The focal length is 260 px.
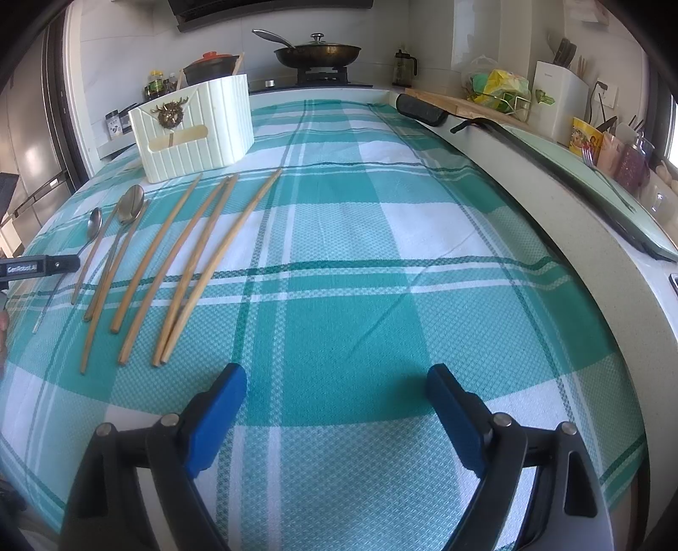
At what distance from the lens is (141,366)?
11.3 centimetres

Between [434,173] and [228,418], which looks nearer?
[228,418]

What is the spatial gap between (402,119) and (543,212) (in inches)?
18.40

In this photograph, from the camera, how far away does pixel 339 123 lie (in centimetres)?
42.3

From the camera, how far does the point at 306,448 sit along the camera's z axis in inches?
3.69

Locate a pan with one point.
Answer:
[318,51]

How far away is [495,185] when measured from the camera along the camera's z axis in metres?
0.245

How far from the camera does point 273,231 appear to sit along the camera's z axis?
0.624 feet

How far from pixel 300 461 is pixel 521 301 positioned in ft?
0.529

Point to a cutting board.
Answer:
(461, 101)

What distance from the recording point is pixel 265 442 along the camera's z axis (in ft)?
0.310

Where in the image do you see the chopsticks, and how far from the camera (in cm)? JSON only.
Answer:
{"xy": [215, 262], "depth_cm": 16.6}

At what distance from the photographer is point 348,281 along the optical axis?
15.5 centimetres

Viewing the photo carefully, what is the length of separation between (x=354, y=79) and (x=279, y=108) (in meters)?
0.668

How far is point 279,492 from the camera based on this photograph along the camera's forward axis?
0.262 ft

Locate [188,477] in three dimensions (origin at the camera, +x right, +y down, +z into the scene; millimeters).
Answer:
(-37, 46, 45)

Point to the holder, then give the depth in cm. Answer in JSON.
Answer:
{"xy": [195, 126], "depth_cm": 24.2}

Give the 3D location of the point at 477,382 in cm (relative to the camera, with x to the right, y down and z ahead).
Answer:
(7.1, 4.4, 11.0)

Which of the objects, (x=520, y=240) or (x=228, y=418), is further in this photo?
(x=520, y=240)

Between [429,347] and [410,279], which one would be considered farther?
[410,279]

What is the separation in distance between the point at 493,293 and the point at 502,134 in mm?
209
